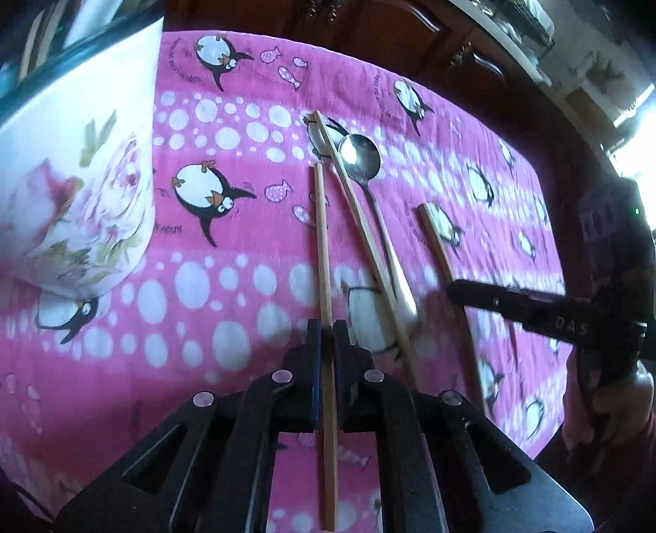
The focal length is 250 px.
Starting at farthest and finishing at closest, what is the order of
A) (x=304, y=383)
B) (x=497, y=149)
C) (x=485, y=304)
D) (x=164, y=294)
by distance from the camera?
(x=497, y=149) > (x=485, y=304) > (x=164, y=294) > (x=304, y=383)

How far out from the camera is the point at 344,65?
0.180 meters

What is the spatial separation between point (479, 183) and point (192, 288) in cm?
31.3

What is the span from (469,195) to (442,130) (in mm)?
79

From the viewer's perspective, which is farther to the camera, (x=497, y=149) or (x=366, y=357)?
(x=497, y=149)

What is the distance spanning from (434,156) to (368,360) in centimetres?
23.3

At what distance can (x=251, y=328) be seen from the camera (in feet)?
0.391

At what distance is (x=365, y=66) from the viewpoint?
0.188 metres

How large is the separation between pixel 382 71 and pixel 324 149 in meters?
0.123

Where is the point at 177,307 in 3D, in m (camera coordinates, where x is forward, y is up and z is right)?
(0.109, -0.019, -0.073)

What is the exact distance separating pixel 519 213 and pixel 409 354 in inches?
11.88

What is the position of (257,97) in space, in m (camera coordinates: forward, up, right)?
(0.171, 0.142, -0.056)

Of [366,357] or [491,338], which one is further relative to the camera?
[491,338]

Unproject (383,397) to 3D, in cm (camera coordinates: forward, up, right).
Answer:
(6.7, -3.9, 1.8)

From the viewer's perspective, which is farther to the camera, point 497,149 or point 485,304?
point 497,149

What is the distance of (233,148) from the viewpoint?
0.506 ft

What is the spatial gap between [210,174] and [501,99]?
3.388 ft

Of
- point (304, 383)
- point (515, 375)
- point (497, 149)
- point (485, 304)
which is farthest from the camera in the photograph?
point (497, 149)

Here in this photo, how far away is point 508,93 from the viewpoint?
1.865 ft

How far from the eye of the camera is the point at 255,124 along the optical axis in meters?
0.168

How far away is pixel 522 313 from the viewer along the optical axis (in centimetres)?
11.0

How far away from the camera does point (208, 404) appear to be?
6.5cm

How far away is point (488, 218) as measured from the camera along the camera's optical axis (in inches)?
9.75
